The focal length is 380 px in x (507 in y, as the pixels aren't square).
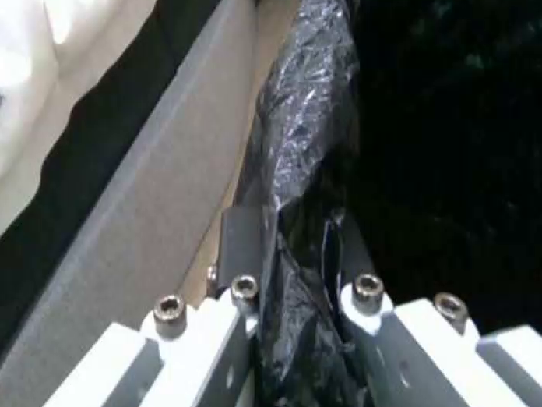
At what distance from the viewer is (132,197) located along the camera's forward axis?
49.2 cm

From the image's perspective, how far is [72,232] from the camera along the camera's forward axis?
420mm

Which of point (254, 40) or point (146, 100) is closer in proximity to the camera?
point (146, 100)

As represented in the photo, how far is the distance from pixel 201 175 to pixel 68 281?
0.270 metres

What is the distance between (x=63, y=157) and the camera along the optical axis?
0.405 metres

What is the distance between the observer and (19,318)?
360 mm

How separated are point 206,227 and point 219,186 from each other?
6.6 cm

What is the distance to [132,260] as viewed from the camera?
0.493 m

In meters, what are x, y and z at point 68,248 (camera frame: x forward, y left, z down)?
(0.417, 0.230, 0.038)

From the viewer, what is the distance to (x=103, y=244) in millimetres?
450

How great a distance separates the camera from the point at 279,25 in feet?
3.611

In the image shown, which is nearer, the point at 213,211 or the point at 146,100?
the point at 146,100

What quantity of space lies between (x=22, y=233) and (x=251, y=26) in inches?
29.98

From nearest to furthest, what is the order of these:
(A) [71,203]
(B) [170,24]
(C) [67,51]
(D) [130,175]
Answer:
(C) [67,51] → (A) [71,203] → (D) [130,175] → (B) [170,24]

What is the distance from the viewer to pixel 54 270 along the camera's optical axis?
1.317 feet

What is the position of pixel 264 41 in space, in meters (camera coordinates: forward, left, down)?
(1.071, 0.020, -0.342)

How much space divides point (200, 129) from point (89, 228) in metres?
0.249
